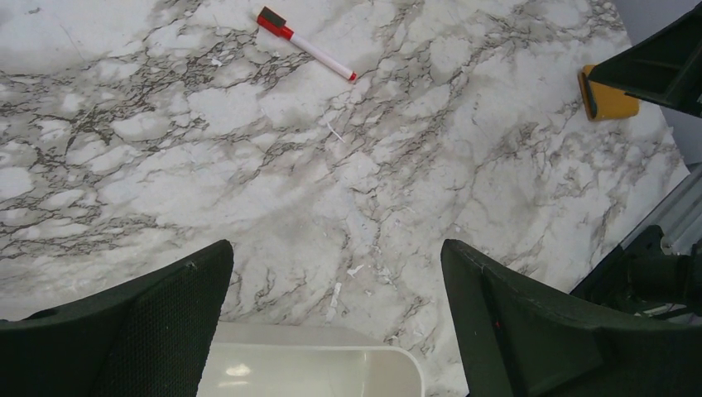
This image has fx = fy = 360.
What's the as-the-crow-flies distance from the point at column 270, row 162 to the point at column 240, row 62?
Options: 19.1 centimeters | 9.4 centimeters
9.4 centimeters
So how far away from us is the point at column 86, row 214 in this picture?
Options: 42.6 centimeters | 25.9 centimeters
25.9 centimeters
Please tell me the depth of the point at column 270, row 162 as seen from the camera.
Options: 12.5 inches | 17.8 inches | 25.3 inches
12.5 inches
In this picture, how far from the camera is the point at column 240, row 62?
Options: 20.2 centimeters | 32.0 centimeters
32.0 centimeters
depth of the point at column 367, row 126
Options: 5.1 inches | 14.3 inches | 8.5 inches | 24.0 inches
14.3 inches
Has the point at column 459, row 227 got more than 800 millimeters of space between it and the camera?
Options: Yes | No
No
